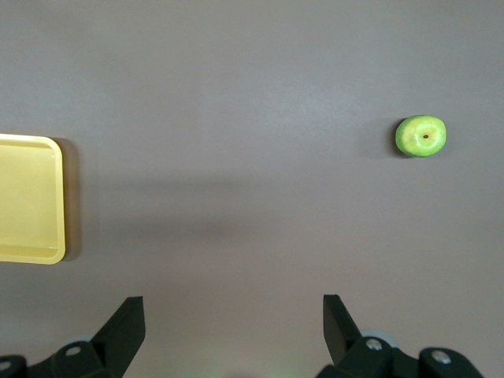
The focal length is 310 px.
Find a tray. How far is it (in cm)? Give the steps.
Position in the image: (32, 218)
Edge pixels: (32, 136), (32, 262)
Apparent size = 262 - 136 = 126 px
Real size ≈ 26.0 cm
Distance from the camera = focal length × real size / apparent size = 310 × 26.0 / 126 = 64.0 cm
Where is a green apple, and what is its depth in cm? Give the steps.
Position in the image: (420, 134)
Edge pixels: (420, 115), (420, 156)
Apparent size = 156 - 115 = 41 px
Real size ≈ 7.3 cm
Distance from the camera = focal length × real size / apparent size = 310 × 7.3 / 41 = 55.2 cm
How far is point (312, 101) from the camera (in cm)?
59.0
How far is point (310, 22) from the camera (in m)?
0.566
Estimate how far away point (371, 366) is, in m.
0.093
